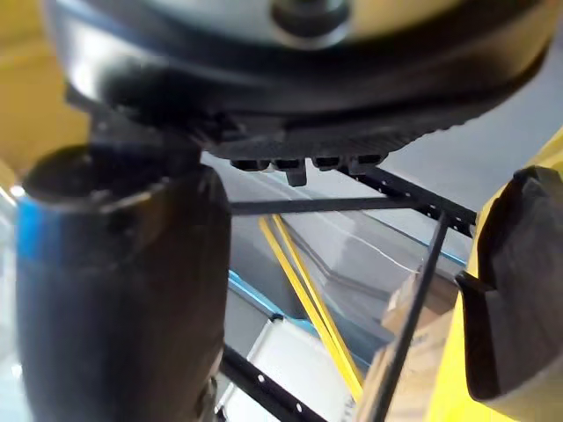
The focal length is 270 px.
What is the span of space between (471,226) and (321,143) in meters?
0.674

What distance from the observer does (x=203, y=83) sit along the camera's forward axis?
46 mm

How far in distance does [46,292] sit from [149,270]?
0.043ft

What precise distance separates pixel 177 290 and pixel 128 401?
0.72 inches

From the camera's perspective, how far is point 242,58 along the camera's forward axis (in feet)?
0.143

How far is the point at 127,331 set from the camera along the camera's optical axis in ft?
0.134

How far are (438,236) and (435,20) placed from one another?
1.972ft

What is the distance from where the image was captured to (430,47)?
4.5cm

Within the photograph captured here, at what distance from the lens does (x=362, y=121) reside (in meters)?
0.057

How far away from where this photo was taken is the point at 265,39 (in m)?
0.043

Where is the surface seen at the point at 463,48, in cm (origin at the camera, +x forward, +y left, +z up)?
(4.5, -3.0, 2.9)

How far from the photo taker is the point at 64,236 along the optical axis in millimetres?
36

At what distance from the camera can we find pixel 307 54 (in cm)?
4.5

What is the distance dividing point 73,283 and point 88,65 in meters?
0.037

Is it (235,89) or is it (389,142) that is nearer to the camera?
(235,89)

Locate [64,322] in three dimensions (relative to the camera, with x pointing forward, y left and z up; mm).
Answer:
(37, 31, -15)

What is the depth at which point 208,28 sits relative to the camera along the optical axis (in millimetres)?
42

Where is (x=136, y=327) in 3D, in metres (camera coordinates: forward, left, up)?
(0.042, 0.023, -0.017)

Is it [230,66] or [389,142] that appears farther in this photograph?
[389,142]

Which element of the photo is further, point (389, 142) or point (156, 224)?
point (389, 142)

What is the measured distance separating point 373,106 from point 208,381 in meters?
0.070
